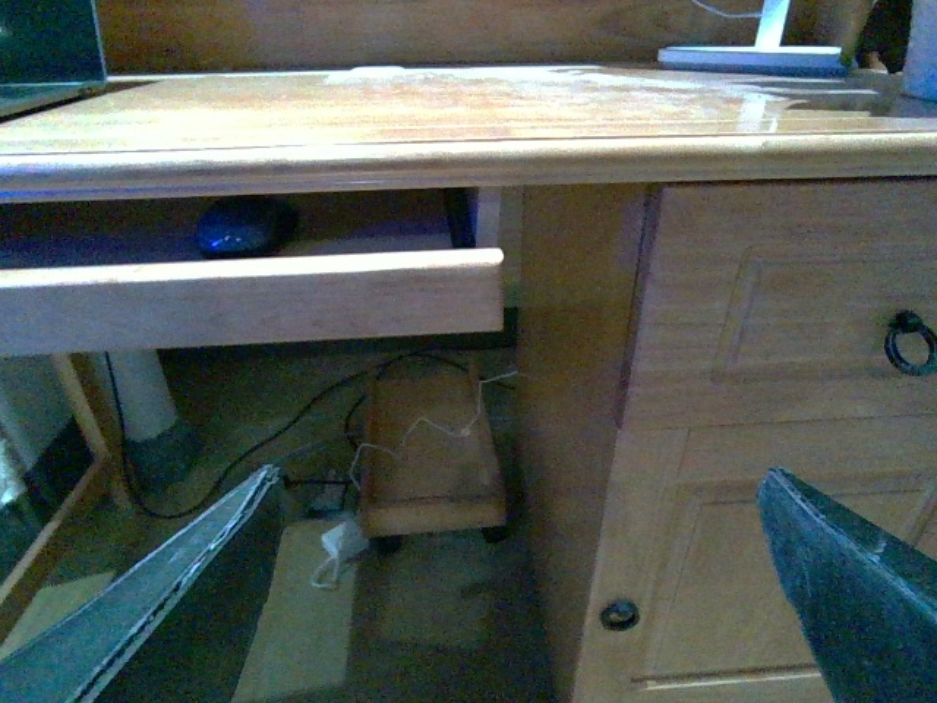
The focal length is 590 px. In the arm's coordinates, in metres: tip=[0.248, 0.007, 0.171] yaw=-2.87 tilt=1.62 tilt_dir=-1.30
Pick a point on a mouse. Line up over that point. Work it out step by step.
Mouse: at (242, 226)
Spot straight below the gripper: (514, 489)
Gap right in the image ≈ -0.141 m
Gap up in the image ≈ 0.259 m
Image right, in the arm's axes = (cos(yaw), sin(yaw)) = (cos(-2.87), sin(-2.87)) = (-0.963, -0.268)
Image up, in the arm's axes = (-sin(yaw), cos(yaw)) = (0.268, -0.963)
Move = gap right * image right + gap up * image up = -0.141 * (-0.963, -0.268) + 0.259 * (0.268, -0.963) = (0.205, -0.212) m
Goal = tip + move = (0.248, 0.007) + (0.205, -0.212) = (0.453, -0.205) m
Length of the move = sqrt(0.205^2 + (-0.212)^2) = 0.295 m
Lined up to begin with (within 0.02 m)? 0.295 >= 0.02, so no
